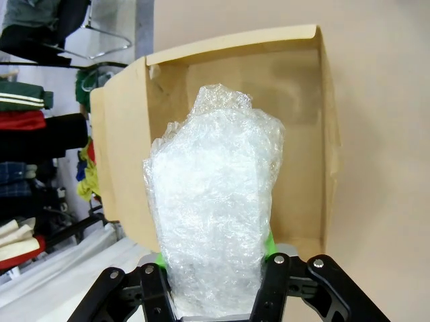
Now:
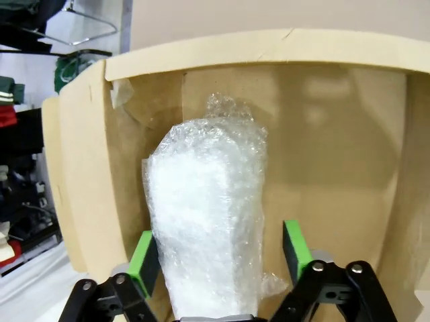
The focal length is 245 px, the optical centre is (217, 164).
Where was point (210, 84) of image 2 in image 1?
[202, 71]
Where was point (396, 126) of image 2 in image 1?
[314, 82]
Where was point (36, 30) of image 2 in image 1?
[56, 45]
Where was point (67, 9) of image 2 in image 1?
[85, 26]
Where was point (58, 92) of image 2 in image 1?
[79, 101]
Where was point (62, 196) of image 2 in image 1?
[103, 156]
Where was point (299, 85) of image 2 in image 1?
[251, 66]
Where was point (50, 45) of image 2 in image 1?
[70, 59]
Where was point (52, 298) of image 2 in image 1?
[74, 289]
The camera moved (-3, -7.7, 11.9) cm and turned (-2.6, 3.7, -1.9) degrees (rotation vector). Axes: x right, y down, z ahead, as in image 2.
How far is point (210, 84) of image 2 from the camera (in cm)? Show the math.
Same point in image 1: (202, 71)
Lens distortion: too large to triangulate
Estimated depth ≈ 18.3 cm
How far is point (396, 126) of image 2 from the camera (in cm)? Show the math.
Same point in image 1: (314, 82)
Lens distortion: too large to triangulate
Estimated depth ≈ 14.2 cm
